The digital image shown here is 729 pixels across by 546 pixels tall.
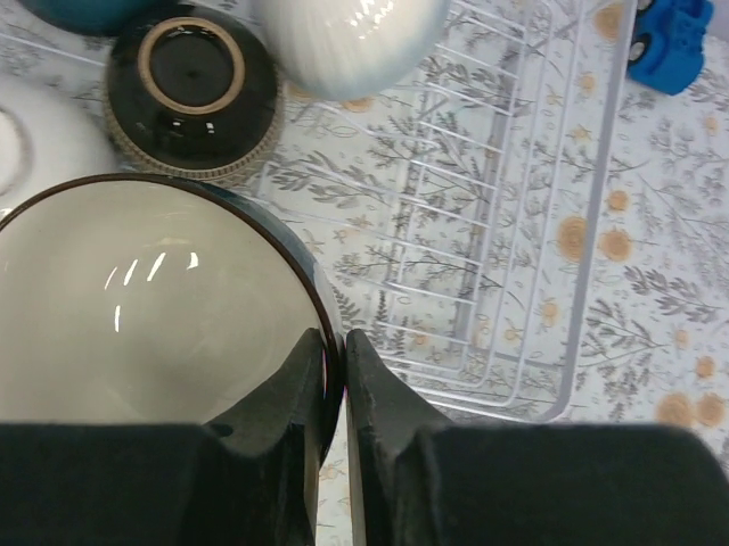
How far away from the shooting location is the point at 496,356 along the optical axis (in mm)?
398

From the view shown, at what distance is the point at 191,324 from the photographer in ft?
0.553

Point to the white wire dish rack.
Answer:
(533, 228)

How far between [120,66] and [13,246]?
6.63 inches

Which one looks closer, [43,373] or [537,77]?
[43,373]

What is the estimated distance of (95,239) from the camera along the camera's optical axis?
5.75 inches

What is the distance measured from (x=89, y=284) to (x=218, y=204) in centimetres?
6.5

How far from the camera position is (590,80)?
17.35 inches

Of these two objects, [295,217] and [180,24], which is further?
[295,217]

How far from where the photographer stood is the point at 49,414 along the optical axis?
15.5 centimetres

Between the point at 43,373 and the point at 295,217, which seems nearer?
the point at 43,373

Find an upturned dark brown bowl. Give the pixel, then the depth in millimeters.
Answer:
(193, 85), 256 millimeters

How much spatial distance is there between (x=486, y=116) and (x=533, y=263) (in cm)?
12.6

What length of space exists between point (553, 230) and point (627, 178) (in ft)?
0.302

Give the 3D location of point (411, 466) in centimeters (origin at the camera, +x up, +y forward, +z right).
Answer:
(-1.4, 3.5, 0.3)

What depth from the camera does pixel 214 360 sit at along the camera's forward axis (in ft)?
0.559

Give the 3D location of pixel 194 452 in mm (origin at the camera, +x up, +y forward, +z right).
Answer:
(-12, 32, -12)

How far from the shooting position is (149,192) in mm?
130

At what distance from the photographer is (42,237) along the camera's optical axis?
136mm
